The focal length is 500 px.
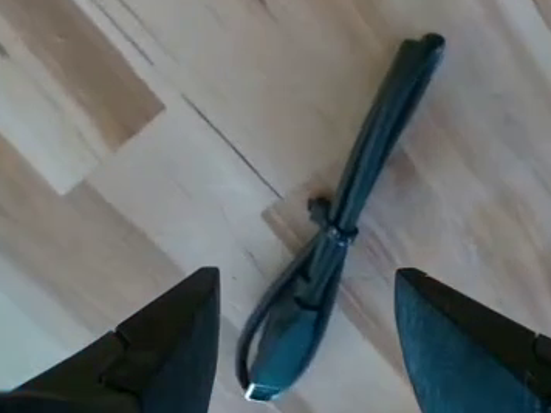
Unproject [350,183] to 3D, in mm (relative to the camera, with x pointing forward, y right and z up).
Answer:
(134, 20, 6)

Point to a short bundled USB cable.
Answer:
(338, 226)

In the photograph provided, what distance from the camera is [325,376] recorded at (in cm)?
16.8

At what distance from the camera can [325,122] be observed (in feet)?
0.446

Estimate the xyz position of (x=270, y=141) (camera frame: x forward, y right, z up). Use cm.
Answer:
(13.9, -0.2, 1.8)

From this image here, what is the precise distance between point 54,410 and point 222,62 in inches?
4.28

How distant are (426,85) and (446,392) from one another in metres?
0.075

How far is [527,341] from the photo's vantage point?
72 millimetres

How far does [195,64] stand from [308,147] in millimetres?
38

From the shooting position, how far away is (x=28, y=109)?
0.463 ft

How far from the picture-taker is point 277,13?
126 mm

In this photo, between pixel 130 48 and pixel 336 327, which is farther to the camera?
pixel 336 327

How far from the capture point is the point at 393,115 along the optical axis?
0.127 metres

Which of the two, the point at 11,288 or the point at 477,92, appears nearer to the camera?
the point at 477,92

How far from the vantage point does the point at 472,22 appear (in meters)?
0.124

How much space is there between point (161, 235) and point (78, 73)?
0.170 feet

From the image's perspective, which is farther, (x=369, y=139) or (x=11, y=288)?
(x=11, y=288)

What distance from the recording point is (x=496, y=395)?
0.069 metres
